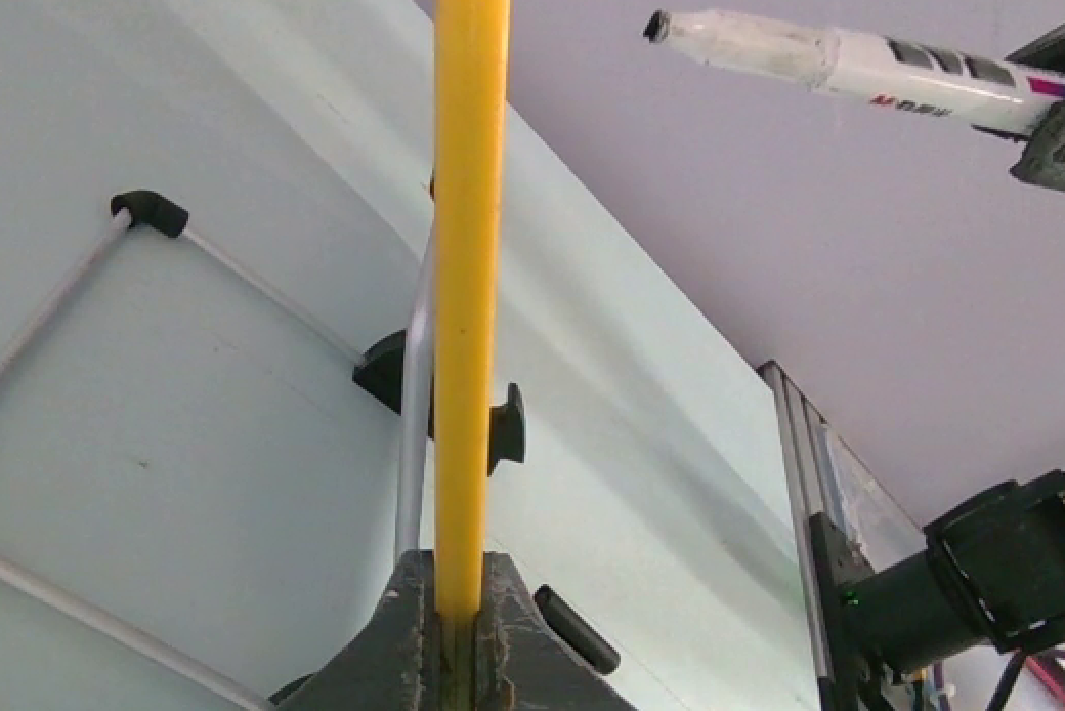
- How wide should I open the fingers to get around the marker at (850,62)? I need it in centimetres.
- It's about 1.0 centimetres across.
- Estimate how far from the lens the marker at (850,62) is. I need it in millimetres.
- 144 millimetres.
